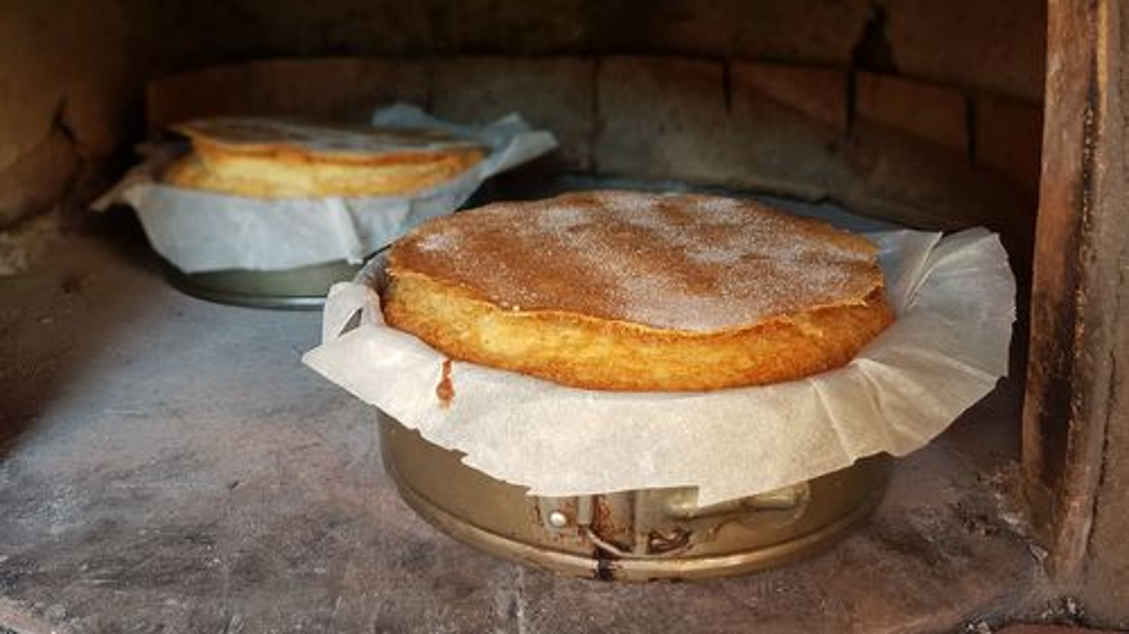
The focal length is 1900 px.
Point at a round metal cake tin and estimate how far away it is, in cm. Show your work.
Location: (631, 517)
Edge pixels: (405, 499), (865, 517)
Apparent span = sqrt((865 - 405)**2 + (517 - 499)**2) = 460 px
Real span ~ 22.9 cm
Depth = focal length * real span / apparent span = 1900 * 22.9 / 460 = 94.6 cm
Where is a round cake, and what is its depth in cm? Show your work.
Location: (640, 292)
Edge pixels: (387, 283), (884, 301)
Apparent span = sqrt((884 - 387)**2 + (301 - 283)**2) = 497 px
Real span ~ 25.6 cm
Depth = focal length * real span / apparent span = 1900 * 25.6 / 497 = 97.9 cm
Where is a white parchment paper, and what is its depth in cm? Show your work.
Location: (703, 425)
Edge pixels: (310, 364), (1001, 364)
Apparent span = 1001 - 310 = 691 px
Real span ~ 32.7 cm
Depth = focal length * real span / apparent span = 1900 * 32.7 / 691 = 89.9 cm
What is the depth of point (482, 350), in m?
0.95
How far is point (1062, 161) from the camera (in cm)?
94.0
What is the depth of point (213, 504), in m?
1.05
